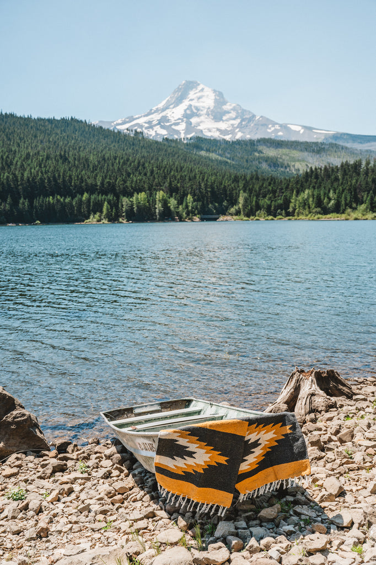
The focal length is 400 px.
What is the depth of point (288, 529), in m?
6.314
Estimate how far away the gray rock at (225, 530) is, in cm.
641.8
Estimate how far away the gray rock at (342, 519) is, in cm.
642.6
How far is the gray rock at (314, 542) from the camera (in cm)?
586.3
